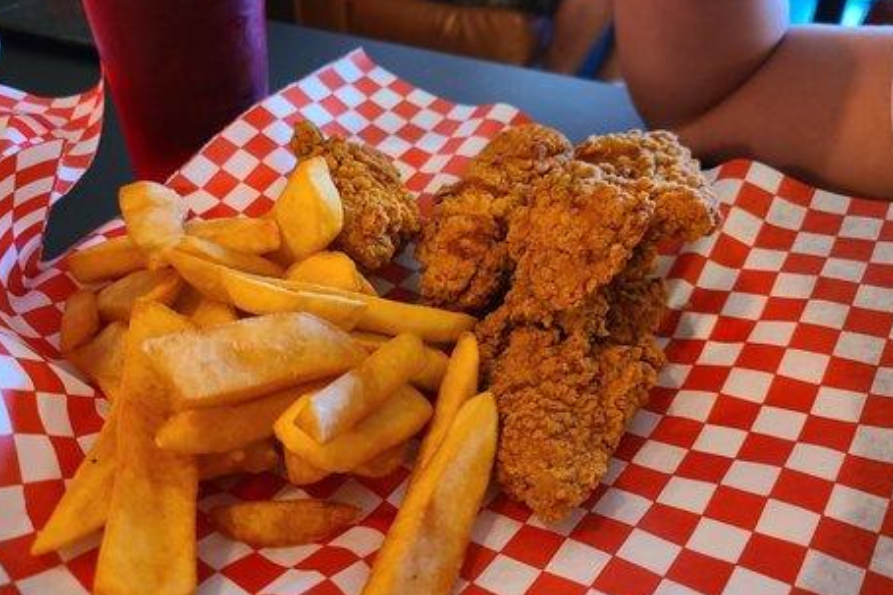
How far into the scene is the pile of french fries, counting from the camera, in inches? Just the number. Answer: 14.7
